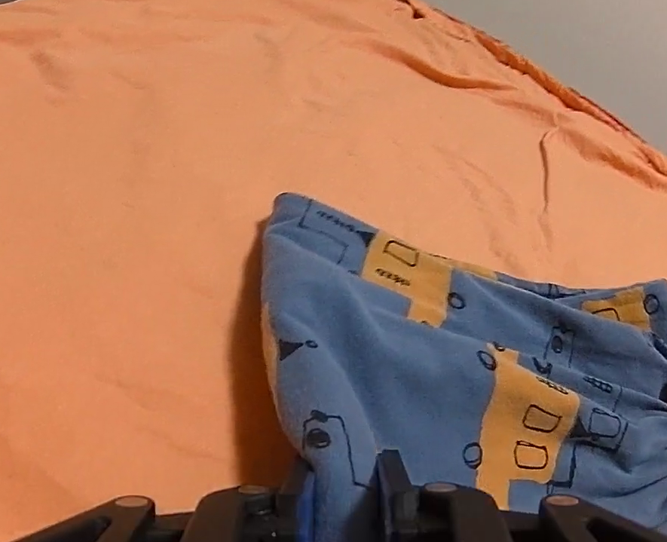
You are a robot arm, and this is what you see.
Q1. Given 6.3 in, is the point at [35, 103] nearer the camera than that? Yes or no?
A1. No

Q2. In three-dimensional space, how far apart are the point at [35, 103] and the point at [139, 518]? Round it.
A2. 12 in

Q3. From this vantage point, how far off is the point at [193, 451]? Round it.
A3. 7 in

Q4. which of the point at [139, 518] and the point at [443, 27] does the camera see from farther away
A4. The point at [443, 27]

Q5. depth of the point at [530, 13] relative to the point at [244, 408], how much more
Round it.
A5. 58 in

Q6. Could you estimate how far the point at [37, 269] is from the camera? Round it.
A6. 9 in

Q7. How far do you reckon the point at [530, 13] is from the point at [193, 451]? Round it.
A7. 75 in

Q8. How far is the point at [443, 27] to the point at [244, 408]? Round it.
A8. 33 in

